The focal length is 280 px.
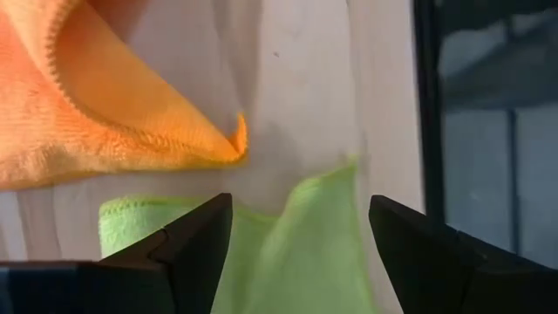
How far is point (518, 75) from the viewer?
0.222m

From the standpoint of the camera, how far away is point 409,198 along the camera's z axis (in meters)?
0.199

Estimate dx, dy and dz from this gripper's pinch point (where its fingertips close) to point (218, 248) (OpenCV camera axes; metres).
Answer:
(-0.030, 0.009, -0.021)

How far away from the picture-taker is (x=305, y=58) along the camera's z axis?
0.166m

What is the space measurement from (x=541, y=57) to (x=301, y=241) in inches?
9.74

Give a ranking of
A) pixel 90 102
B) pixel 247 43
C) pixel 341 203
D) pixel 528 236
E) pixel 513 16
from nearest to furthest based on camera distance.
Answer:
pixel 90 102
pixel 247 43
pixel 341 203
pixel 513 16
pixel 528 236

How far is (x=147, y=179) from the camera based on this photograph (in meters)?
0.139

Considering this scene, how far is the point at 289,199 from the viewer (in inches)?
6.54

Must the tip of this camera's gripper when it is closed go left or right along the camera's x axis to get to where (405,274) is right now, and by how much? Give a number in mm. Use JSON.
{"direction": "right", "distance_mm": 26}

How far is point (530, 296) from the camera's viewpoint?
4.6 cm

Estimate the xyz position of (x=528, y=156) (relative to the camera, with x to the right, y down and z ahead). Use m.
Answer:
(0.213, -0.003, 0.240)

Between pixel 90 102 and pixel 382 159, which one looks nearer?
pixel 90 102

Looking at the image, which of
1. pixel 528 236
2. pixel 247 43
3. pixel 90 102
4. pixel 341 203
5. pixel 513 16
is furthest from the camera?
pixel 528 236

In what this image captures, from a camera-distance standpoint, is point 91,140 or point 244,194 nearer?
point 91,140

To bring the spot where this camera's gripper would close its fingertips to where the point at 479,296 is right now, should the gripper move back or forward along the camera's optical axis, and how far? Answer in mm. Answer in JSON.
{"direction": "back", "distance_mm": 53}

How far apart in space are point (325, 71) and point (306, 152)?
51 mm

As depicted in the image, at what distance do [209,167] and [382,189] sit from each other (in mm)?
116

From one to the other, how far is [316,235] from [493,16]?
20.8 centimetres

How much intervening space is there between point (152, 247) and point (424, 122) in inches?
7.67

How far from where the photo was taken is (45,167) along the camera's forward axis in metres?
0.119

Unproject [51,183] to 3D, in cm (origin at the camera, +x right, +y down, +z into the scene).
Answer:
(-10.3, 1.1, 12.5)

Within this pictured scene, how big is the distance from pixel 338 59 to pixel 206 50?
7.9cm

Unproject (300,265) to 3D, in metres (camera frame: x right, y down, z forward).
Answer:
(0.011, 0.057, 0.153)

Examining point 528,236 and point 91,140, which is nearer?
point 91,140

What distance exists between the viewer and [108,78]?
0.395 ft

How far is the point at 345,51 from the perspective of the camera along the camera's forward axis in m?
0.175

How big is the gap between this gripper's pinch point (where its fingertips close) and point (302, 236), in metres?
0.056
